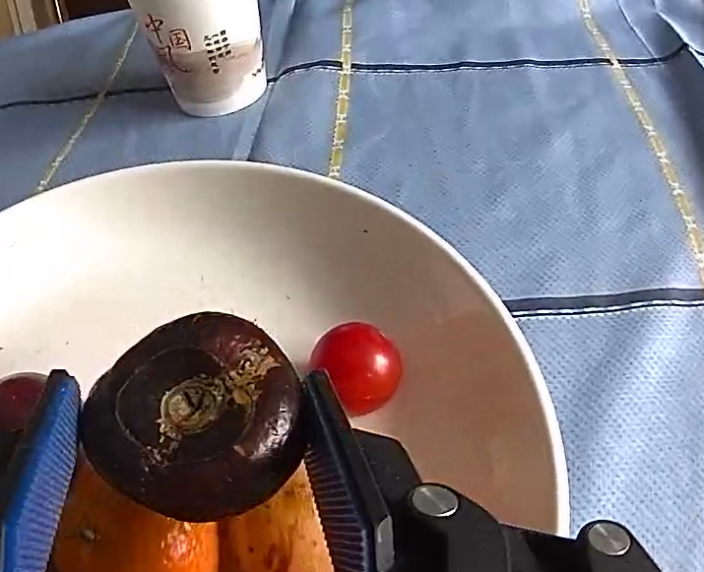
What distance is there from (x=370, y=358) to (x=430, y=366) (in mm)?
22

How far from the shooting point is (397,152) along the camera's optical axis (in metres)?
0.277

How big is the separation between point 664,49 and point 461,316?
9.99 inches

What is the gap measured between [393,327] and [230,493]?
0.097m

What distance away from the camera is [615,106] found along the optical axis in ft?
0.932

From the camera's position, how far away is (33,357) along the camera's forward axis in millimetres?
206

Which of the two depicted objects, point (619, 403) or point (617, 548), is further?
point (619, 403)

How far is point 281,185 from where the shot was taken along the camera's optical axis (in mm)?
217

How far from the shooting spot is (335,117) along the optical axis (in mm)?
296

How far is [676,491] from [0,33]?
4.241ft

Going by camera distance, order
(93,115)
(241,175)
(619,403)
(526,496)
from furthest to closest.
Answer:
(93,115) > (241,175) > (619,403) > (526,496)

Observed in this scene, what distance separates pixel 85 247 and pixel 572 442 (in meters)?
0.193

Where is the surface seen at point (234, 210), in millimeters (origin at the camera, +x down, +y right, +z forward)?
(-28, -44, 223)

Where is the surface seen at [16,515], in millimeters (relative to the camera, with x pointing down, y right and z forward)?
(34, -44, 71)

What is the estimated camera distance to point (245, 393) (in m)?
0.113

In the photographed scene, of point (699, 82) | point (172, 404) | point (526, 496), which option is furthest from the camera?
point (699, 82)

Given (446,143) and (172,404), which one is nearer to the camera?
(172,404)

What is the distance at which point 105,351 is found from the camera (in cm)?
20.7

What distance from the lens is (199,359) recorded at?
116 millimetres

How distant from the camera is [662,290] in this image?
21.1 centimetres

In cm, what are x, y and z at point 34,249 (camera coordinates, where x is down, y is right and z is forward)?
(-1.3, -12.6, 21.9)

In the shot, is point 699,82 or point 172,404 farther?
point 699,82

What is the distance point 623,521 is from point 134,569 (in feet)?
0.449
